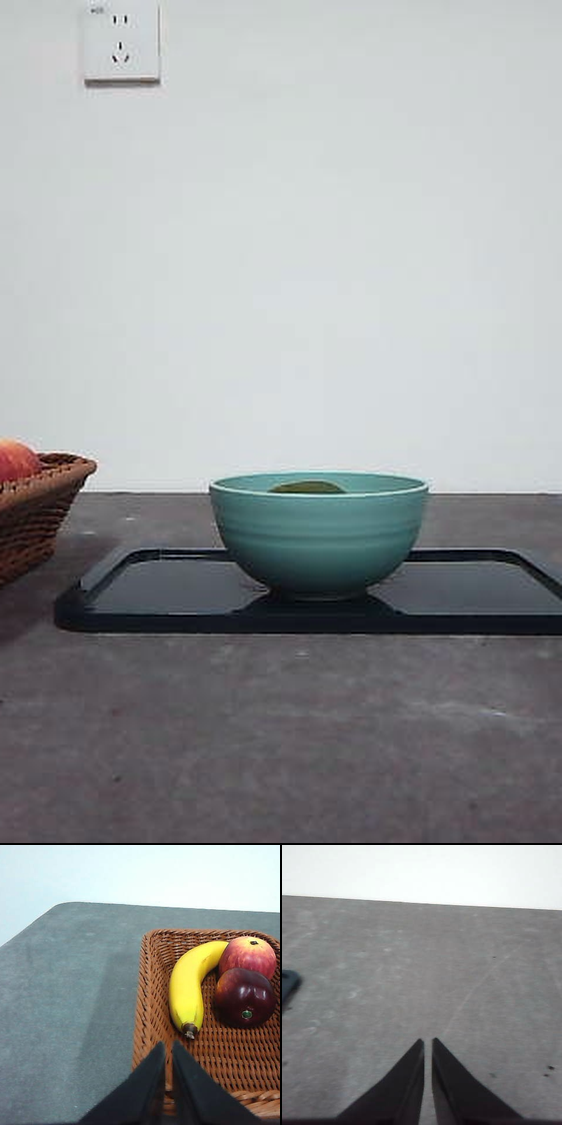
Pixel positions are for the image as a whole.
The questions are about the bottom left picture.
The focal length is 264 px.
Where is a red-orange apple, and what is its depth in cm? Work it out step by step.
Position in the image: (247, 955)
Opposite edges: (222, 955), (276, 958)
Apparent size = √((276 − 222)² + (958 − 955)²) = 54 px
Actual size ≈ 6.6 cm
Depth = focal length × actual size ÷ apparent size = 264 × 6.6 ÷ 54 = 32.3 cm
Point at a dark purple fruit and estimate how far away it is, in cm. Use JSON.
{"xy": [244, 996], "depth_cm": 27.2}
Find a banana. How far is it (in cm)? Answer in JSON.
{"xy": [191, 988], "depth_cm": 29.6}
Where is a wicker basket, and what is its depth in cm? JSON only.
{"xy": [269, 1067], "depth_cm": 25.8}
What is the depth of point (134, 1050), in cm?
20.0
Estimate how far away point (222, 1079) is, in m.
0.24
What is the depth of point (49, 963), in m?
0.42
